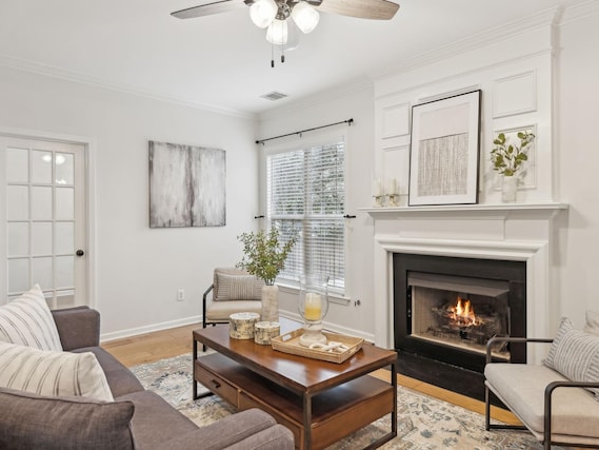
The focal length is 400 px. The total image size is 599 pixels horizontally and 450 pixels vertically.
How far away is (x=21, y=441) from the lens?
3.23 ft

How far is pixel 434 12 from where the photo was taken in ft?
9.01

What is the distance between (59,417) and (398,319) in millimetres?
3185

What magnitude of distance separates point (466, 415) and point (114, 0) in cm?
351

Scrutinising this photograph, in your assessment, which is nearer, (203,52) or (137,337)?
(203,52)

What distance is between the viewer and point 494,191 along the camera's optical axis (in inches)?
122

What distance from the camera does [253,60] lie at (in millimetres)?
3617

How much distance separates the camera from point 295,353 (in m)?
2.30

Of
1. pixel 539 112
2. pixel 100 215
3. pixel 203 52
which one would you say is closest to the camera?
pixel 539 112

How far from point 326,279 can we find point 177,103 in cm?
325

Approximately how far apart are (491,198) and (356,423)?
6.59ft

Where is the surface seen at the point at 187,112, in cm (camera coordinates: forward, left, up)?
(479, 133, 135)

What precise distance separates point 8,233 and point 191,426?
10.3ft

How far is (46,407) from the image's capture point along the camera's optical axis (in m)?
1.01

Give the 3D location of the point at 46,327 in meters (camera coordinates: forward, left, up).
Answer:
(2.11, 1.32, -0.54)

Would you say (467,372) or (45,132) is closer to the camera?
(467,372)

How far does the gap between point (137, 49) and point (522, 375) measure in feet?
11.9

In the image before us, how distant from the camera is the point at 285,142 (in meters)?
5.05

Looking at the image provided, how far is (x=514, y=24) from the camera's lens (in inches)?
114

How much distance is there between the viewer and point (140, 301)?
14.5 ft

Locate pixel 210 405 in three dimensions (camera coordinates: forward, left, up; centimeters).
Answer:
(271, 61, -122)

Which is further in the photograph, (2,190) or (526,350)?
(2,190)

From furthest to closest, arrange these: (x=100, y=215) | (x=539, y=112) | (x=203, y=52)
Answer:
(x=100, y=215) > (x=203, y=52) > (x=539, y=112)
